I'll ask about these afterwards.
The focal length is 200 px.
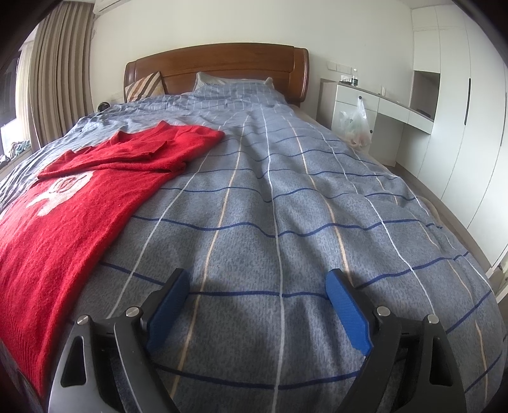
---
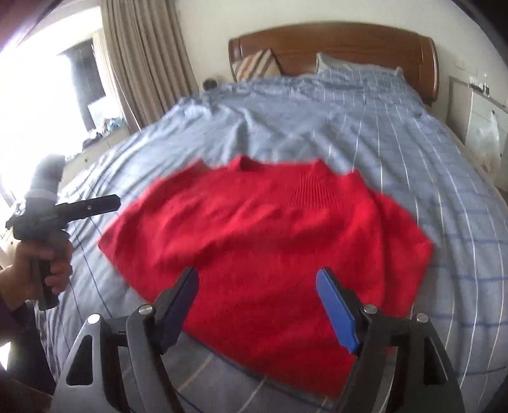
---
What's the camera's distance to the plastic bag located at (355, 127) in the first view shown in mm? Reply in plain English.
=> The plastic bag located at (355, 127) in the first view shown has a depth from the camera of 1260 millimeters.
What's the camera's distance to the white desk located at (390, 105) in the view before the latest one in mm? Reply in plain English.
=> The white desk located at (390, 105) in the view before the latest one has a depth from the camera of 1156 millimeters.
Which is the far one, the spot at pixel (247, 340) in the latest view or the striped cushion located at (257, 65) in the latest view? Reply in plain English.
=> Of the spot at pixel (247, 340) in the latest view and the striped cushion located at (257, 65) in the latest view, the camera is farther from the striped cushion located at (257, 65) in the latest view.
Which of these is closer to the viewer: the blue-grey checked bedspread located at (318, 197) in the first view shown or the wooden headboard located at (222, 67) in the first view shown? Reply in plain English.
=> Between the blue-grey checked bedspread located at (318, 197) in the first view shown and the wooden headboard located at (222, 67) in the first view shown, the lens is nearest to the blue-grey checked bedspread.
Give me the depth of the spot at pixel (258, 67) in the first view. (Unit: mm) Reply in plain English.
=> The camera sees the spot at pixel (258, 67) in the first view at a depth of 1306 millimeters.
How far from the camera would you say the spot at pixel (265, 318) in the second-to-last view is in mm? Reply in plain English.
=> From the lens, the spot at pixel (265, 318) in the second-to-last view is about 91 millimeters away.
